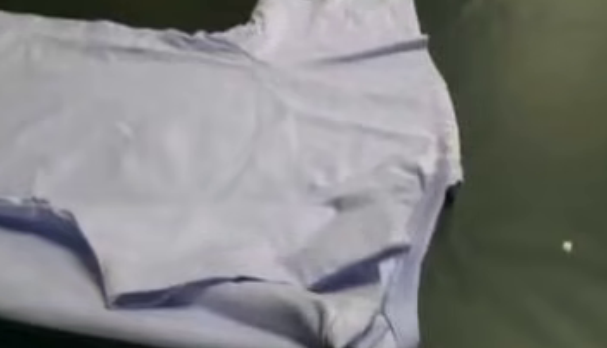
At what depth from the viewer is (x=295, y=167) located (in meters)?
0.352

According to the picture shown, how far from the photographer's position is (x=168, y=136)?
1.261 feet

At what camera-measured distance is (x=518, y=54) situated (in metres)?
0.463

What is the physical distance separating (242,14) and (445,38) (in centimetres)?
19.0

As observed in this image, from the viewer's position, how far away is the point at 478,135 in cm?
39.5

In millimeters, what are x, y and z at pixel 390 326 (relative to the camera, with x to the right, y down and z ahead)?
(41, 72, 262)

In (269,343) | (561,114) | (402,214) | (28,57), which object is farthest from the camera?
(28,57)

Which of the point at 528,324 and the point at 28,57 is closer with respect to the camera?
the point at 528,324

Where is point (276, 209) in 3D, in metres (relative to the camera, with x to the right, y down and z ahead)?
(-0.015, 0.021, 0.324)

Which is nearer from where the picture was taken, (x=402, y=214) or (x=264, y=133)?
(x=402, y=214)

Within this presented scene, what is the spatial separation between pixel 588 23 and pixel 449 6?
11.9 cm

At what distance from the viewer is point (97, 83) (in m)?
0.446

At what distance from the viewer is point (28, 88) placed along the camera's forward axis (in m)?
0.449

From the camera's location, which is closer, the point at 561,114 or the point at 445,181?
the point at 445,181

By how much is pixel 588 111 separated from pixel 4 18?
50.8 cm

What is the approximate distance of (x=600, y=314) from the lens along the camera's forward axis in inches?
11.13

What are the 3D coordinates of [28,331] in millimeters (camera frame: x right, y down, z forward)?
(-150, 86, 304)

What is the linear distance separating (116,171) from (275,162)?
0.101 metres

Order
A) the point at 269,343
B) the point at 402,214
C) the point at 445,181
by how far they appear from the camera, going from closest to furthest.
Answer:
the point at 269,343
the point at 402,214
the point at 445,181

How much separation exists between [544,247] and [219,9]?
380 millimetres

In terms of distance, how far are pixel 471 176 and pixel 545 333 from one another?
0.388ft

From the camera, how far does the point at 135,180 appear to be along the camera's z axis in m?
0.354

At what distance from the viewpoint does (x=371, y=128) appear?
0.364 metres
